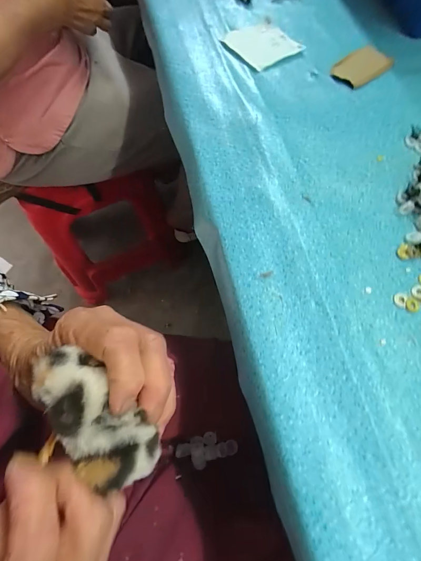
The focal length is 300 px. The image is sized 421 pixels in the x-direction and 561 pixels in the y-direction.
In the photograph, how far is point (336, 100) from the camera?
1.106 ft

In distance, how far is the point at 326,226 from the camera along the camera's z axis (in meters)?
0.27

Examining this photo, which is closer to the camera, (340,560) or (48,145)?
(340,560)

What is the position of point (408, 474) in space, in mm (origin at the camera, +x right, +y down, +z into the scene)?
(132, 129, 200)

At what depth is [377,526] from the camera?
0.19 meters

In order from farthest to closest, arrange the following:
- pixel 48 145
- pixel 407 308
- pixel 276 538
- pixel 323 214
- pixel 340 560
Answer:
pixel 48 145, pixel 276 538, pixel 323 214, pixel 407 308, pixel 340 560

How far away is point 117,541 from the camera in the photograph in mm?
294

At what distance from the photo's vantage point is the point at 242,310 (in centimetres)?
24.7

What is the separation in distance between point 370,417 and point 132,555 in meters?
0.27

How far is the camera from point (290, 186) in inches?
11.18

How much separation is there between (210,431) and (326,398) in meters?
0.20

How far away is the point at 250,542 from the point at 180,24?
0.62m

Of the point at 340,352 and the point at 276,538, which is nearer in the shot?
the point at 340,352

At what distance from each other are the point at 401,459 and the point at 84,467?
201 millimetres

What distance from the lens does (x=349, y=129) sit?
0.32 m

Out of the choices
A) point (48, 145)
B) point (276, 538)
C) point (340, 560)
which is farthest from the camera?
point (48, 145)

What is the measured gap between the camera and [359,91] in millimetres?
339

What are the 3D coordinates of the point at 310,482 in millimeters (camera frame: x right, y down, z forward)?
(66, 133, 198)

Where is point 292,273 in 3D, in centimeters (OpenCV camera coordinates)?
(7.0, -0.6, 25.3)

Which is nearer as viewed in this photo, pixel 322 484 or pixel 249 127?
pixel 322 484

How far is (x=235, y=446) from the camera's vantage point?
36.8 cm

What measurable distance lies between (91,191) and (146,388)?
0.60 meters

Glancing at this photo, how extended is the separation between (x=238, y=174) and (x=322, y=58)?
20.8 centimetres
